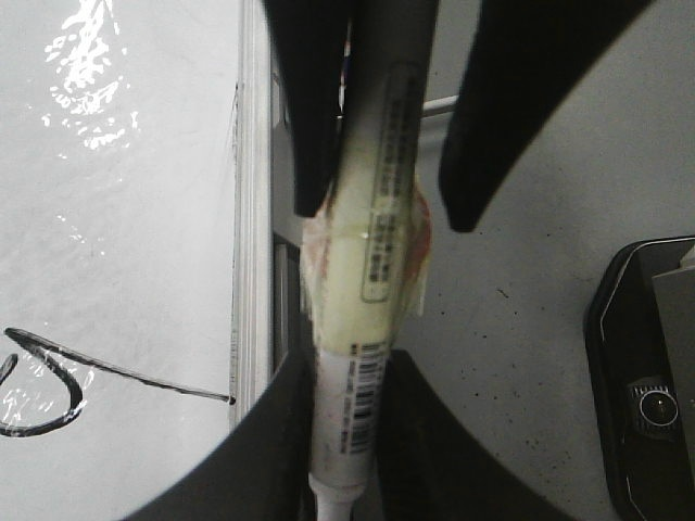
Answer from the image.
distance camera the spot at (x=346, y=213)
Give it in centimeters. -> 9.5 cm.
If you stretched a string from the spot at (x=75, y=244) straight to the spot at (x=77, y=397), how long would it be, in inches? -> About 2.6 in.
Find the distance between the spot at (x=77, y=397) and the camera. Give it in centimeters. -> The spot at (x=77, y=397) sits about 22.2 cm away.
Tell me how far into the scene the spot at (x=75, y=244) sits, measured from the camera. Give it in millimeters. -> Approximately 237 mm.
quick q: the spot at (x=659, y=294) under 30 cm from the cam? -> No
